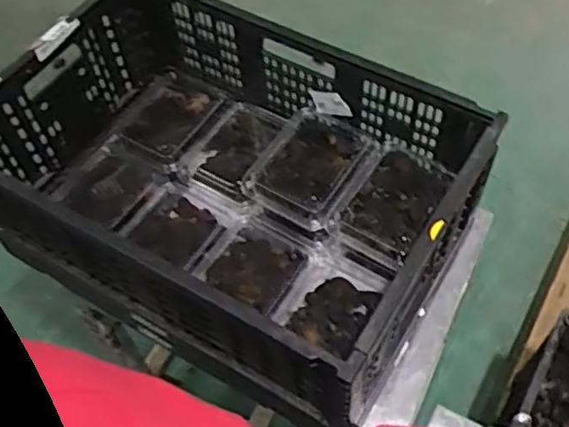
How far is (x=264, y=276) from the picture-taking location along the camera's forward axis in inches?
34.73

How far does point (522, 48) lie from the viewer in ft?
6.826

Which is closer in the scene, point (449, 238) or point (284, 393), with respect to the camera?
point (284, 393)

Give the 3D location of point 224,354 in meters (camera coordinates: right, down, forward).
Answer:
(-0.075, 0.176, 0.827)

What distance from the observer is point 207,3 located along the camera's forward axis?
0.957 meters

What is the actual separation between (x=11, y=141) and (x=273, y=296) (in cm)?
43.2

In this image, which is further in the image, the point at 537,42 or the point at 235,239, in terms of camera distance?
the point at 537,42

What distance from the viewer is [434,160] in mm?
900

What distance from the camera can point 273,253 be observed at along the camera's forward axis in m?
0.910

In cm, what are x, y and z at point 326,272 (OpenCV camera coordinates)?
(5.7, 8.0, 89.6)

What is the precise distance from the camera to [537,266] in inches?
62.15

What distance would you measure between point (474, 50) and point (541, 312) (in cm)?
107.3

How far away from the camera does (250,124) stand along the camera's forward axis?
3.474 feet

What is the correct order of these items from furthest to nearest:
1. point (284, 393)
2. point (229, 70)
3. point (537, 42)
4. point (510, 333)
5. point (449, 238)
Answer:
point (537, 42), point (510, 333), point (229, 70), point (449, 238), point (284, 393)

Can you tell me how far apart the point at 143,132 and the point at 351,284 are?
43.4 centimetres

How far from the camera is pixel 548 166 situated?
1.713 m

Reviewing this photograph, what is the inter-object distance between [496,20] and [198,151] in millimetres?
1460

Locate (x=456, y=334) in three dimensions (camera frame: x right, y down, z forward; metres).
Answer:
(0.414, 0.290, 1.569)

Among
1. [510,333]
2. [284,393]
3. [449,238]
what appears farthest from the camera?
[510,333]

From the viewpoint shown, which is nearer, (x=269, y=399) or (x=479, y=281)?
(x=269, y=399)

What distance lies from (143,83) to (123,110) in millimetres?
71

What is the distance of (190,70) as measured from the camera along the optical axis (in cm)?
109.4

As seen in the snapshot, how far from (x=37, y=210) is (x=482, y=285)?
111.5 cm
